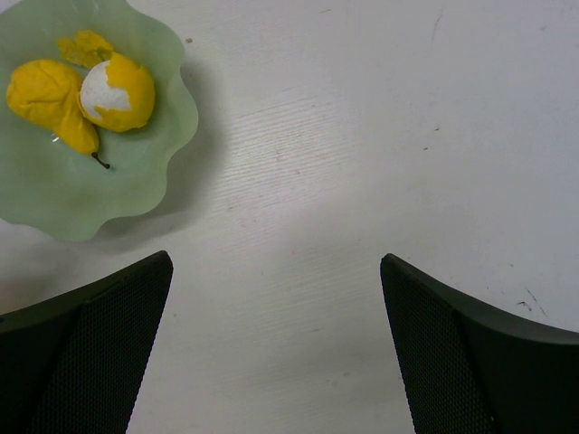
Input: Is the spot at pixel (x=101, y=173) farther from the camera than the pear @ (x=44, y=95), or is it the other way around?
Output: the spot at pixel (x=101, y=173)
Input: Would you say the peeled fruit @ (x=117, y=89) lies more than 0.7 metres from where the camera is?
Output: nope
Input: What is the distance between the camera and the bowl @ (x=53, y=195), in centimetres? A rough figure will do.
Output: about 34 centimetres
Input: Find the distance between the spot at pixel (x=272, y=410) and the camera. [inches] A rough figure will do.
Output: about 14 inches
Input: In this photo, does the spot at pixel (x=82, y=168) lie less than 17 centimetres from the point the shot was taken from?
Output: nope
